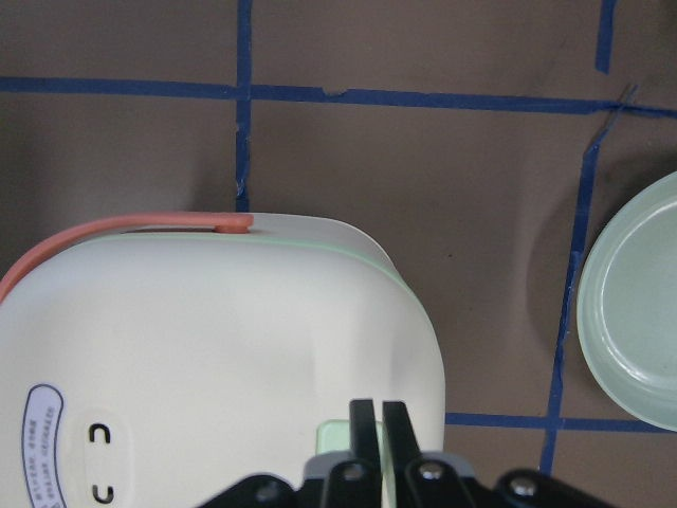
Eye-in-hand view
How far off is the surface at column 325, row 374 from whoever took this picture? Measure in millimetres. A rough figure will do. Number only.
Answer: 177
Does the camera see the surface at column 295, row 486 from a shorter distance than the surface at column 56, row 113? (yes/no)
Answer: yes
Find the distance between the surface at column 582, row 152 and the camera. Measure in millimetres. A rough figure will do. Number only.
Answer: 339
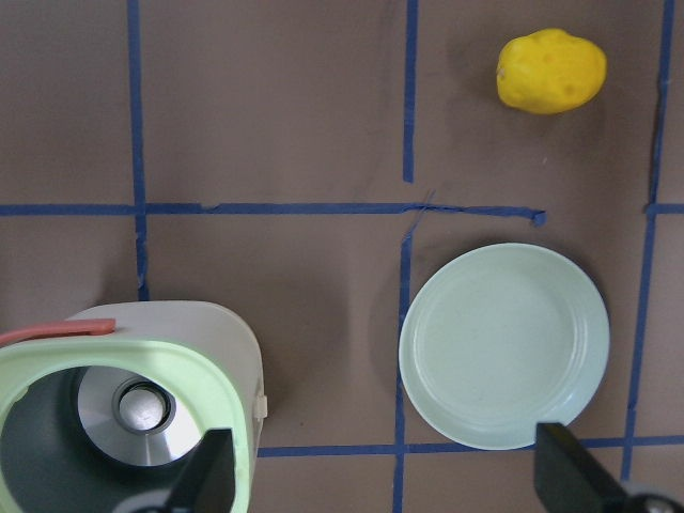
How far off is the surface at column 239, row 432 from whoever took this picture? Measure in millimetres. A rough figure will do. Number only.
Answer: 307
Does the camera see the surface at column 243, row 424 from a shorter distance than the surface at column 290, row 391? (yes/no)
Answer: yes
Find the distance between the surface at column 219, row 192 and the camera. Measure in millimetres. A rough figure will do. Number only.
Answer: 447
